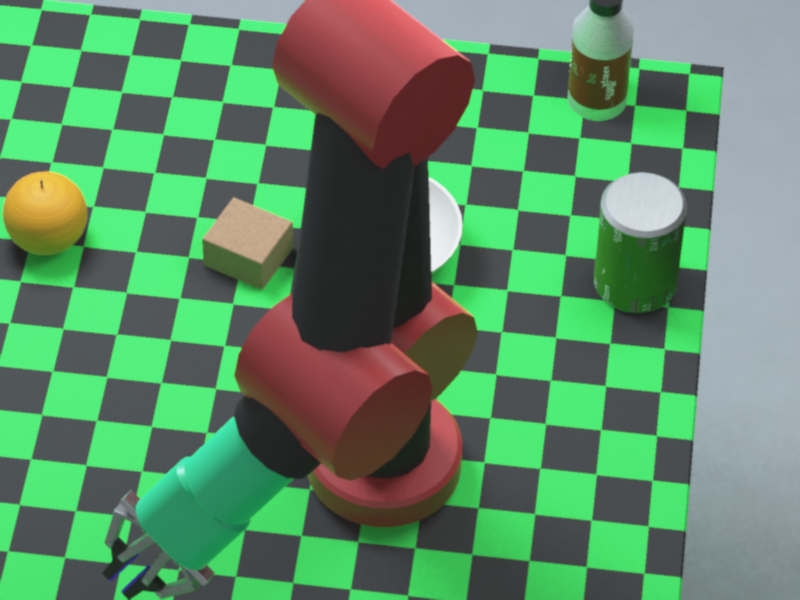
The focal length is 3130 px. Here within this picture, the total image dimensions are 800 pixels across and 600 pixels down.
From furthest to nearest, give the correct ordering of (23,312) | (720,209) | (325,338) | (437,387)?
(720,209), (23,312), (437,387), (325,338)

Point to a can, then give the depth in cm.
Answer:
[639,242], 267.4 cm

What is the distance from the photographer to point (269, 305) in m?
2.753

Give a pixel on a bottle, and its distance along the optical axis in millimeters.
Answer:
(600, 60), 2835 millimeters

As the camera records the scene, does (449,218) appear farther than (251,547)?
Yes

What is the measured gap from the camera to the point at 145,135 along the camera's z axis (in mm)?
2879

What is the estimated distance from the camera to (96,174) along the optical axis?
2848 millimetres

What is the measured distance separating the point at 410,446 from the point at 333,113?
430 millimetres

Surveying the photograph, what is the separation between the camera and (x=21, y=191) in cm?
274.7

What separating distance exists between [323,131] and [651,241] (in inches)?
20.23

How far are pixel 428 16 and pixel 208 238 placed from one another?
1.286 m

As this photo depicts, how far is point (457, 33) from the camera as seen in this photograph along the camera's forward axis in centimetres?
396.6

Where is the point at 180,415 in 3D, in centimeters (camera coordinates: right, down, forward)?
(-18.8, 9.9, 267.5)

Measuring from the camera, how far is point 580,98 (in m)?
2.883

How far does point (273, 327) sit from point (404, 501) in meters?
0.346

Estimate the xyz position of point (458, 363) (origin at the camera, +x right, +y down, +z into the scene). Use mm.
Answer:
(47, 51, 2503)

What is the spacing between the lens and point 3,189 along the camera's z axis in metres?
2.835

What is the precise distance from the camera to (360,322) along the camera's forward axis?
2.259 metres
